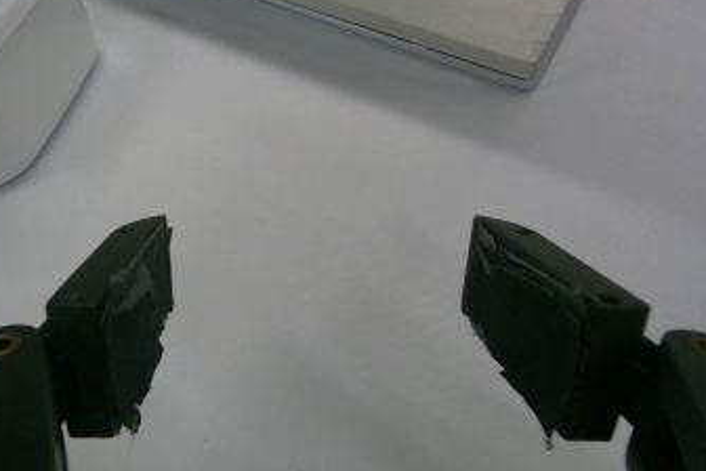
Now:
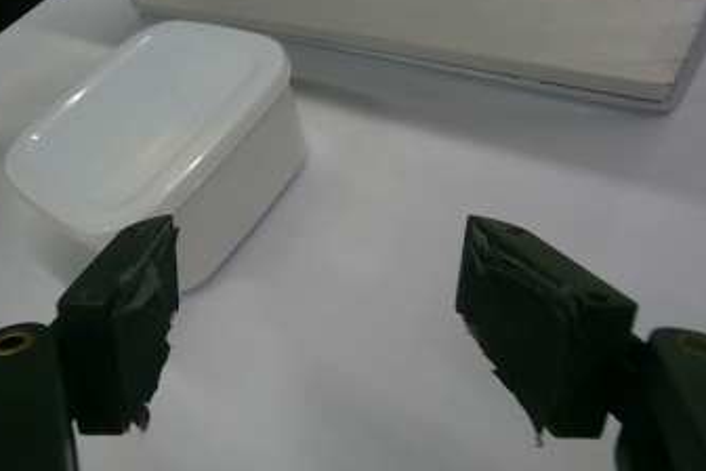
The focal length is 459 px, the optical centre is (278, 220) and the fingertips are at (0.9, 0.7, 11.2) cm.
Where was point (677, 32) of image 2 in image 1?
[544, 19]
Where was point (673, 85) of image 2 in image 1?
[536, 64]
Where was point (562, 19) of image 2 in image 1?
out of view
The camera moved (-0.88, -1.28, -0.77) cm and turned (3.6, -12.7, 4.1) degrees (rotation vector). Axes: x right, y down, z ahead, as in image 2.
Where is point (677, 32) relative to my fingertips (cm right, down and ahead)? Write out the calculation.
Same point in image 1: (544, 19)
Lens distortion: small
Corrected for the turn = (544, 19) rotated by (-3.6, 12.7, -4.1) degrees = (674, -3)
Shift in y = -3 − 32 = -35 px
Pixels from centre = -3 − 220 = -223 px
Depth = (focal length × move down − pixels from centre × move ahead) ÷ shift = (459 × (-1.28) − (-223) × (-0.77)) ÷ (-35) = (-587.52 − 171.71) ÷ (-35) = -759.23 ÷ (-35) = 21.7 cm
Right of the camera ≈ 19.1 cm
Down from the camera ≈ -9.0 cm
From the fingertips = (right, down, depth) − fingertips = (19.1, -9.0, 21.7) − (0.9, 0.7, 11.2) = (18.2, -9.7, 10.5) cm
Between the fingers? no
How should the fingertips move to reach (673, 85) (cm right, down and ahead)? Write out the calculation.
Same point in image 1: (536, 64)
Lens distortion: small
Corrected for the turn = (536, 64) rotated by (-3.6, 12.7, -4.1) degrees = (670, 48)
Shift in y = 48 − 85 = -37 px
Pixels from centre = 48 − 220 = -172 px
Depth = (focal length × move down − pixels from centre × move ahead) ÷ shift = (459 × (-1.28) − (-172) × (-0.77)) ÷ (-37) = (-587.52 − 132.44) ÷ (-37) = -719.96 ÷ (-37) = 19.5 cm
Right of the camera ≈ 17.0 cm
Down from the camera ≈ -5.8 cm
From the fingertips = (right, down, depth) − fingertips = (17.0, -5.8, 19.5) − (0.9, 0.7, 11.2) = (16.1, -6.5, 8.3) cm
Between the fingers? no
